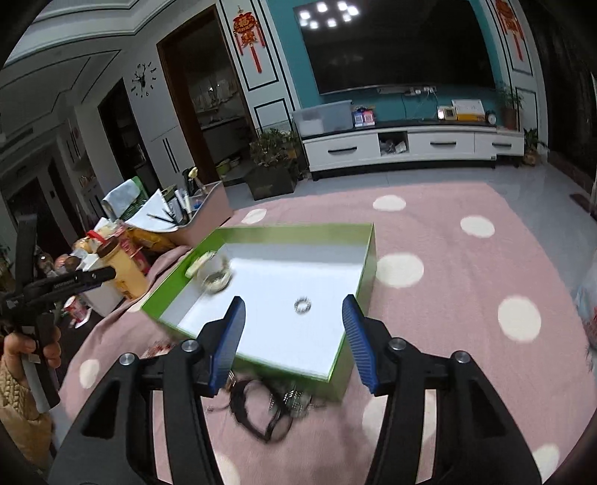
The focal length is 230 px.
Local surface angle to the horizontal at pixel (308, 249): 89°
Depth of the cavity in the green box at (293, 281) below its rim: 7.2 cm
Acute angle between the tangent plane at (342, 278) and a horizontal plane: 3°
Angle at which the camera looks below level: 33°
